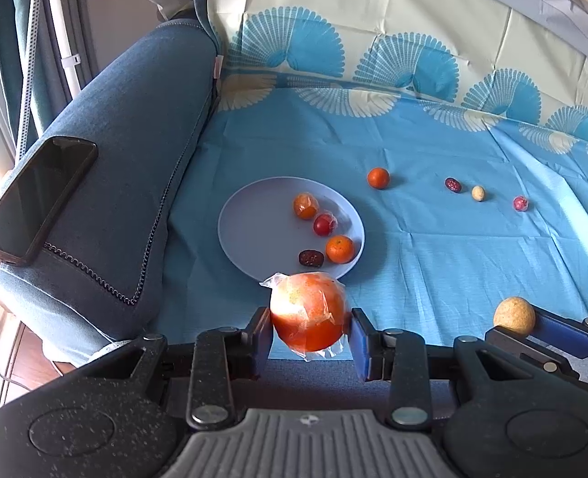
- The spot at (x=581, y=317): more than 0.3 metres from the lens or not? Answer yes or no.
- yes
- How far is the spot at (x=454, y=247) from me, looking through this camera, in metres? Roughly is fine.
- The distance between the lens and the spot at (x=454, y=247) is 0.49 metres.
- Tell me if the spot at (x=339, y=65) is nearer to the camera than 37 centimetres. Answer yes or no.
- no
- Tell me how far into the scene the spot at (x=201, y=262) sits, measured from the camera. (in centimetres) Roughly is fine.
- Relative to the camera, the spot at (x=201, y=262) sits at a depth of 43 centimetres.
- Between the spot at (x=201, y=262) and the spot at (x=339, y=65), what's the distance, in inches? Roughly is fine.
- The spot at (x=339, y=65) lies at a distance from the spot at (x=201, y=262) of about 22 inches.
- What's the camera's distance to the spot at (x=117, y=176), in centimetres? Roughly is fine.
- The camera is separated from the spot at (x=117, y=176) by 35 centimetres.
